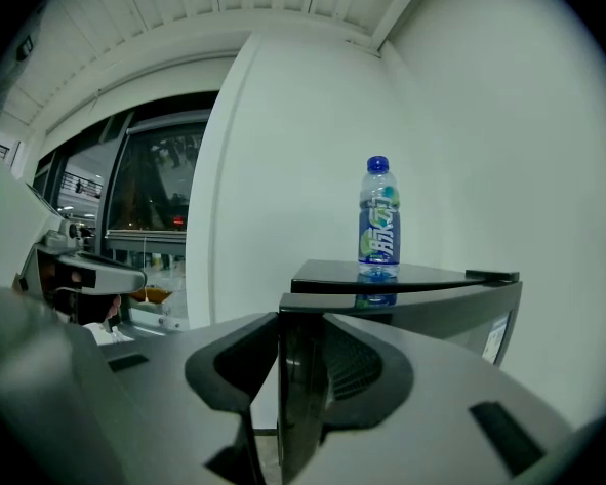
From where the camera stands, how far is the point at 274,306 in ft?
1.722

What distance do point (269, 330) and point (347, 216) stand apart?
54.1 centimetres

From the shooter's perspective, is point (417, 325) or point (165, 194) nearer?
point (417, 325)

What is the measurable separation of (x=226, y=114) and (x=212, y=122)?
0.067 m

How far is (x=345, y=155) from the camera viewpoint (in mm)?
584

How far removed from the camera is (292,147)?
553 millimetres

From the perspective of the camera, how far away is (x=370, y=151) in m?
0.604

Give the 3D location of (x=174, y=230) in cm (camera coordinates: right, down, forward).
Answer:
(-73.6, -6.8, 73.9)

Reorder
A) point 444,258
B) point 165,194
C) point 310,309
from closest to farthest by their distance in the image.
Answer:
point 310,309, point 444,258, point 165,194

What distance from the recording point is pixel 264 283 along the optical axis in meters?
0.524

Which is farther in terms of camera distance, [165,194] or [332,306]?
[165,194]

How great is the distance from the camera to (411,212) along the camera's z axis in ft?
2.055

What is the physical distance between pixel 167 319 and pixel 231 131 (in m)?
1.361

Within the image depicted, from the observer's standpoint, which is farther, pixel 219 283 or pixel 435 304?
pixel 219 283

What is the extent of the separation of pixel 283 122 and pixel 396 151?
0.552 meters

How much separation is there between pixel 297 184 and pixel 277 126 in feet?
0.909

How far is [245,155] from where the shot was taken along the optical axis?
20.69 inches

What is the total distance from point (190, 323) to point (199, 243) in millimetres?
303

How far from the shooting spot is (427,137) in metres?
0.553

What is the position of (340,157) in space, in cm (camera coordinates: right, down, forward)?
(15.7, -35.2, 58.1)

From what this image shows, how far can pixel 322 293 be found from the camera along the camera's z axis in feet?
0.603

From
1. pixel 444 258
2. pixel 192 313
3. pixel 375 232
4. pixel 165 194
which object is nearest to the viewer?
pixel 375 232

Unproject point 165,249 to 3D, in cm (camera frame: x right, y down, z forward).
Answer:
(-72.5, 4.1, 65.9)
